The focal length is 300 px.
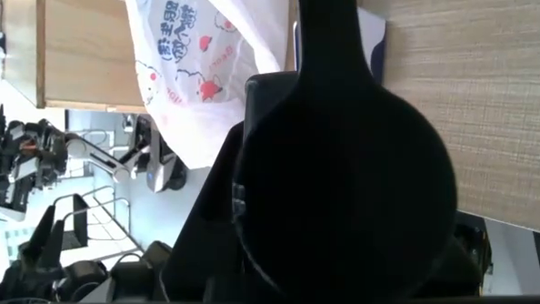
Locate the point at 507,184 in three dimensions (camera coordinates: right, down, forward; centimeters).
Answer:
(22.0, 3.0, 27.4)

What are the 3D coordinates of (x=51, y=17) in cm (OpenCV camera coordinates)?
(-50.2, -30.8, 67.3)

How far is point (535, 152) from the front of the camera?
0.26m

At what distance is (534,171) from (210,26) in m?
0.50

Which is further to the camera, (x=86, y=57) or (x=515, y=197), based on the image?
(x=86, y=57)

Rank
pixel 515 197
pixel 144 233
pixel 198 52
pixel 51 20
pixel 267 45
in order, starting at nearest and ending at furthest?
pixel 515 197
pixel 267 45
pixel 198 52
pixel 51 20
pixel 144 233

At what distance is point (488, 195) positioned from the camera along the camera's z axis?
0.933 feet

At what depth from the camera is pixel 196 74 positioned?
0.56 metres

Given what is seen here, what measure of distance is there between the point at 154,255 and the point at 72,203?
2915mm

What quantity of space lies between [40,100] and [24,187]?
107.6 centimetres

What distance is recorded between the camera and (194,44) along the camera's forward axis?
535mm

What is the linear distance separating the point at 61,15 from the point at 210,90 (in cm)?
42.7

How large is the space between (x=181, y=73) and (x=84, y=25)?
37.3 cm

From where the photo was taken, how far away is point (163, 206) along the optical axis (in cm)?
252.6

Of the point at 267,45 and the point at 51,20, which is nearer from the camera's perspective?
the point at 267,45

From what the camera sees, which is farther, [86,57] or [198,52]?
[86,57]

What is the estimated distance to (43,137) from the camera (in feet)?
5.62

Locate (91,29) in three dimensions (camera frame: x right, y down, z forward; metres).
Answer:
(-0.441, -0.302, 0.724)

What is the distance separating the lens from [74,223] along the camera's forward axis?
284.3 cm

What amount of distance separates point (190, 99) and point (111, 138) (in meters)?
2.95

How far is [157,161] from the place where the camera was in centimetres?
201.9

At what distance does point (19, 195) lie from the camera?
1.46m

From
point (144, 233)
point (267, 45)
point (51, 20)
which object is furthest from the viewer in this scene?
point (144, 233)
